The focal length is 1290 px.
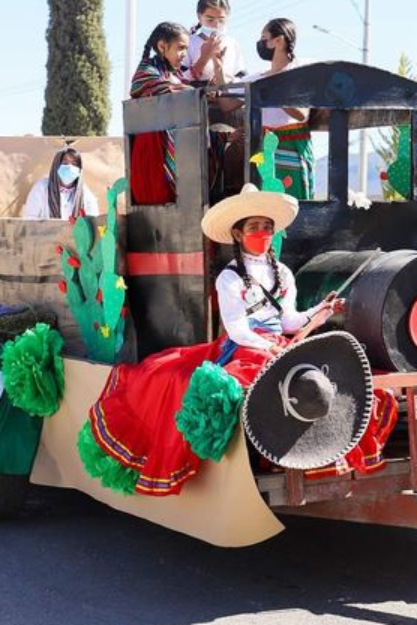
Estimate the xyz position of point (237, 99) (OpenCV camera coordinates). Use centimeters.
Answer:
(15, -109, 652)

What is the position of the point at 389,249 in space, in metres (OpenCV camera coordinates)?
(0.97, -0.34, 6.89)

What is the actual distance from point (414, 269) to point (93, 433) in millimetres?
1723

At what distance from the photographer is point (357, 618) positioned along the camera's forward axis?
562cm

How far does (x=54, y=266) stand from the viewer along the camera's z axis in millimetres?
7557

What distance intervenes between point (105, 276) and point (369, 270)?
150cm

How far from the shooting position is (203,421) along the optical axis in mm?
5485

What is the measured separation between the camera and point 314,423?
18.1 ft

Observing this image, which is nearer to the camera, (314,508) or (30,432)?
(314,508)

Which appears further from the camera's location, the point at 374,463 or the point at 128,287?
the point at 128,287

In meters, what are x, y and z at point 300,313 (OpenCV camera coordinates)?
(0.44, 0.01, 6.18)

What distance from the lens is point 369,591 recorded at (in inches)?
237

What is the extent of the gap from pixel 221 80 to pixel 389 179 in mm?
1105

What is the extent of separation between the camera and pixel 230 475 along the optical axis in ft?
18.4

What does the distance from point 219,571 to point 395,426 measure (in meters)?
1.14

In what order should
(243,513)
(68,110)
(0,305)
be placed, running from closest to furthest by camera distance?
(243,513), (0,305), (68,110)

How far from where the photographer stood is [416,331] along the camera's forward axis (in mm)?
5946

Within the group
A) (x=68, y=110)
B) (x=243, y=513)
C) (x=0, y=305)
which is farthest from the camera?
(x=68, y=110)

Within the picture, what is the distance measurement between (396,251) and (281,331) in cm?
87

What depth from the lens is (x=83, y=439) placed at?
6.30m

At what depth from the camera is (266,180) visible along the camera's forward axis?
618 cm

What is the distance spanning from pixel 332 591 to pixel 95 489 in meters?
1.38

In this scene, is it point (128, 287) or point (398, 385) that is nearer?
point (398, 385)
